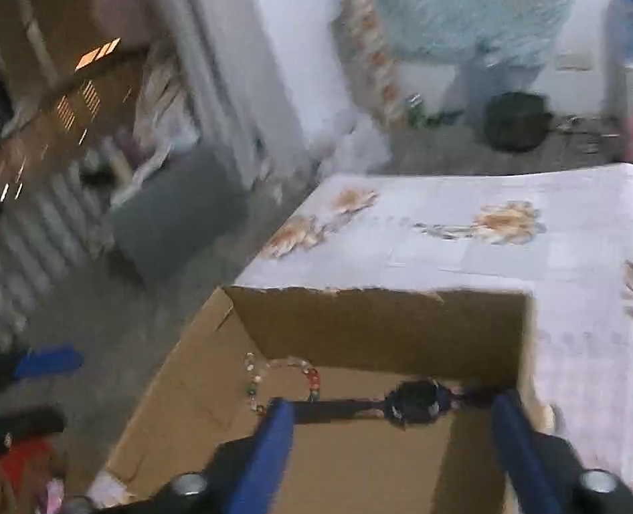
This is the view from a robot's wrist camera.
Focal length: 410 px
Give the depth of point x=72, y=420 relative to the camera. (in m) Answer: 1.26 m
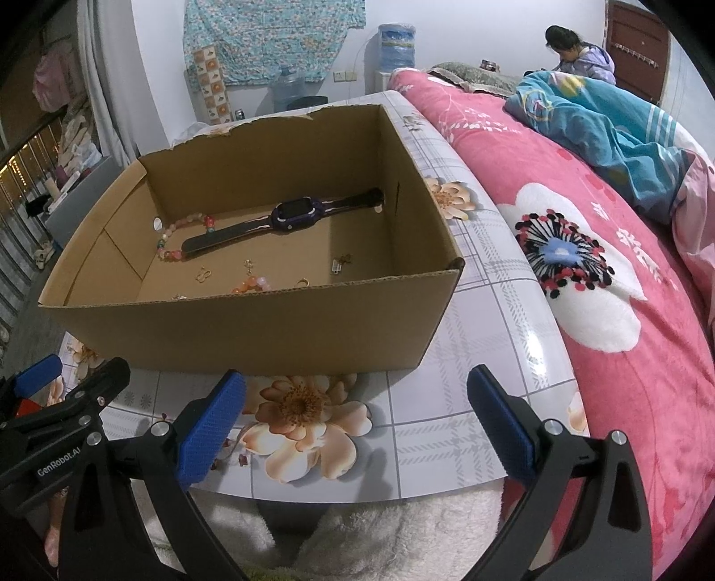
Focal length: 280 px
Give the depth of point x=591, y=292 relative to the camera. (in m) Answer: 0.18 m
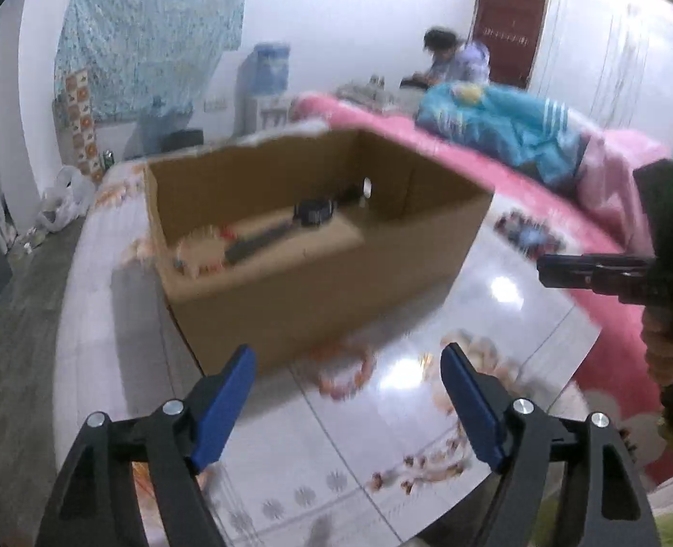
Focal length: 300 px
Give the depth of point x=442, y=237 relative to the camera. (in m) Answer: 0.24 m
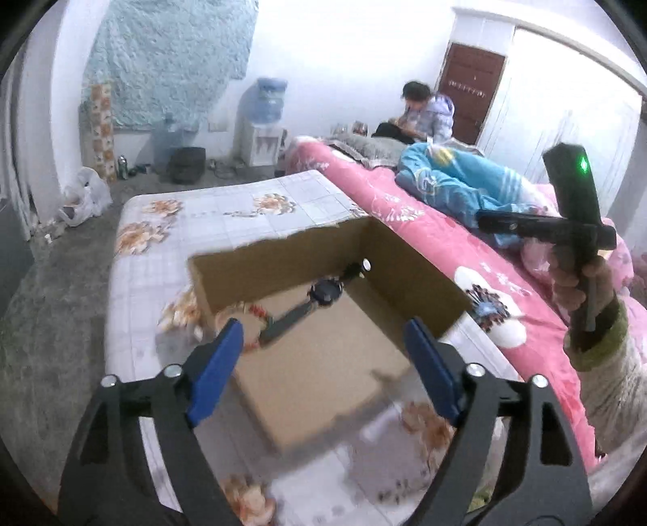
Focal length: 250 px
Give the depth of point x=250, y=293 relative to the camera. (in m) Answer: 0.34 m
